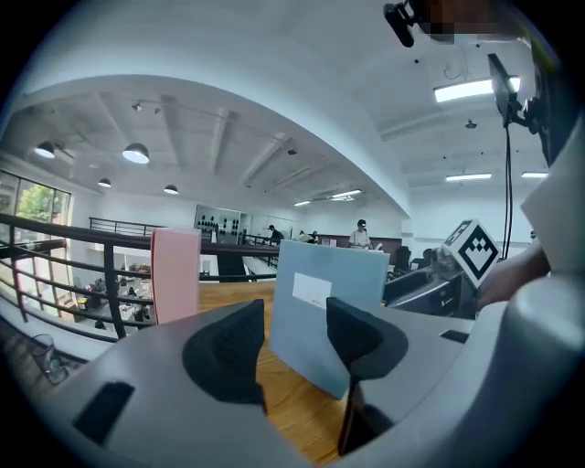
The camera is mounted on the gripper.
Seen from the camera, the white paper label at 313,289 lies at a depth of 0.27 meters.
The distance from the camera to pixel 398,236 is 4.28 meters.
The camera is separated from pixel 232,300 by 0.59 meters.
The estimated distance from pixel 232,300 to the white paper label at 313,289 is 0.50 meters.
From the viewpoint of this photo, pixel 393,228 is 4.44 meters away.
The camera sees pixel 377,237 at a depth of 4.88 meters.
